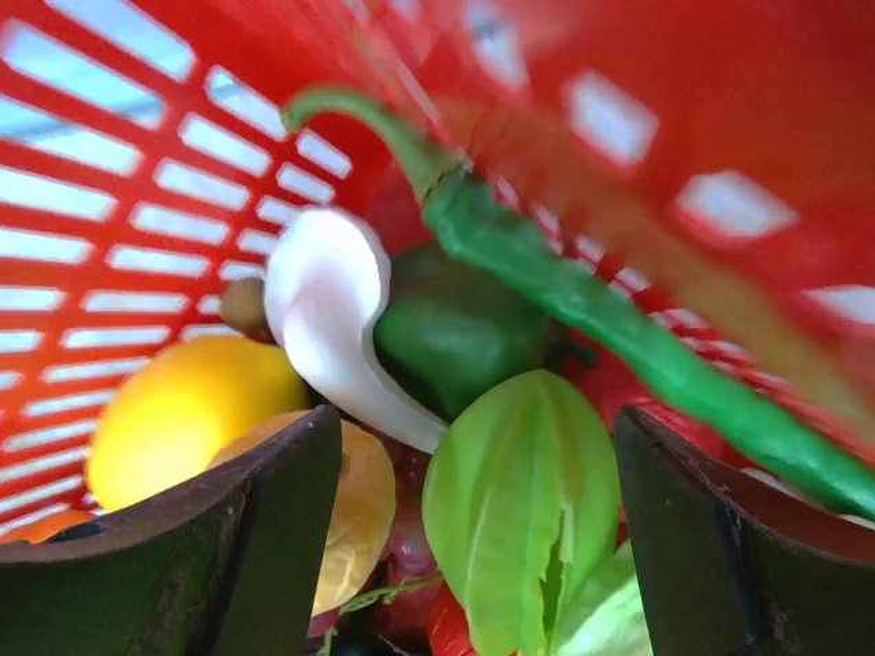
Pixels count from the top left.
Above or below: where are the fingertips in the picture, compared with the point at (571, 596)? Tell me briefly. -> The fingertips appear above the point at (571, 596) in the picture.
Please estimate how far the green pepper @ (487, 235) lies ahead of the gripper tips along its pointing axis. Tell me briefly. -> 1.7 inches along the approach axis.
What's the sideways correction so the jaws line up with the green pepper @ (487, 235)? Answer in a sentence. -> My estimate is 0.1 inches to the right.
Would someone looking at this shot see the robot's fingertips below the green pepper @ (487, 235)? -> Yes.
